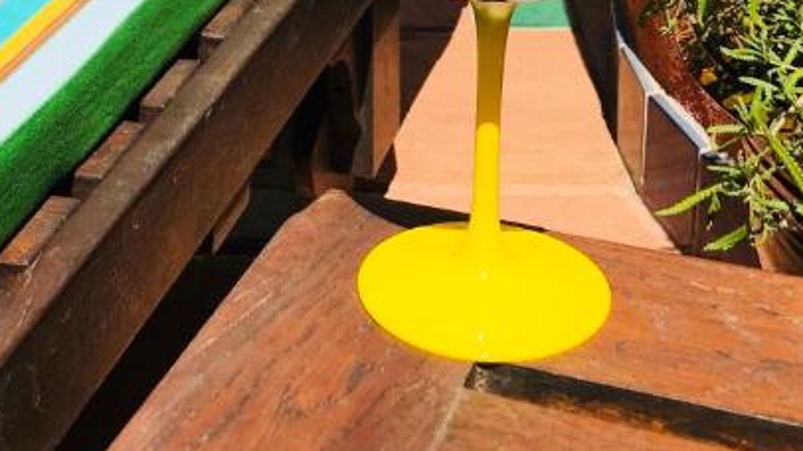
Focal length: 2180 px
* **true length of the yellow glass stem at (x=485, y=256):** 10.8 cm
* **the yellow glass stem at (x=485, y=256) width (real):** 7.0 cm
